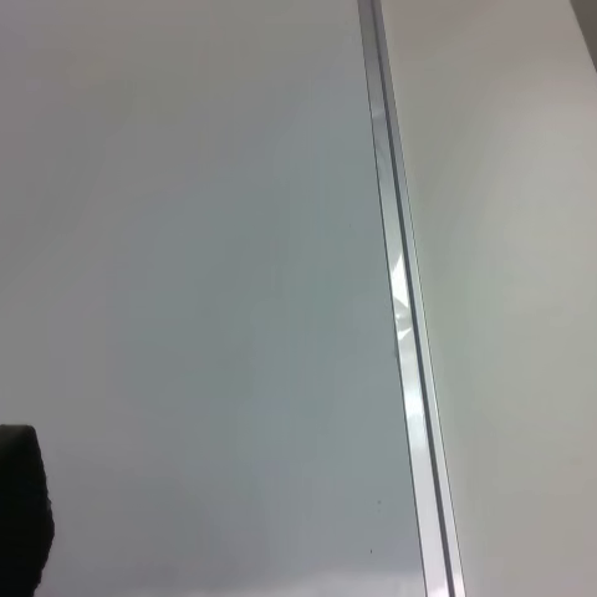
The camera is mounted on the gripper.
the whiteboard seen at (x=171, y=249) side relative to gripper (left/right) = Left
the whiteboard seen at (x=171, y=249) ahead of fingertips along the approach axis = 0.33 metres
